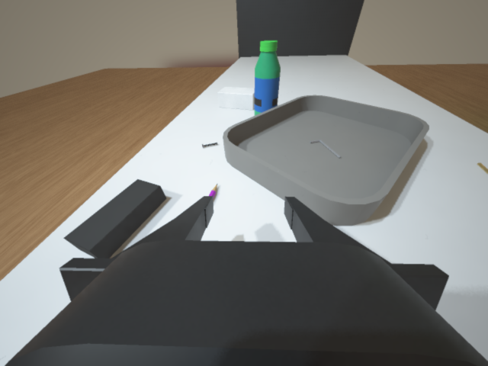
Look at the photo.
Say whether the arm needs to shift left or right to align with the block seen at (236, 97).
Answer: left
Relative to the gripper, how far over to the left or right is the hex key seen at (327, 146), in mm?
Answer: right by 126 mm
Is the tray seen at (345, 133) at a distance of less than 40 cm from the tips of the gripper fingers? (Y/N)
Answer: Y
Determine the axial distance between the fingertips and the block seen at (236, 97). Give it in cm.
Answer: 32.6 cm
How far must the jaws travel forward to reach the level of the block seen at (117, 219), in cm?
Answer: 1.8 cm
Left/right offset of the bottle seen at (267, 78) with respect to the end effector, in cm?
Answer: right by 3.3 cm
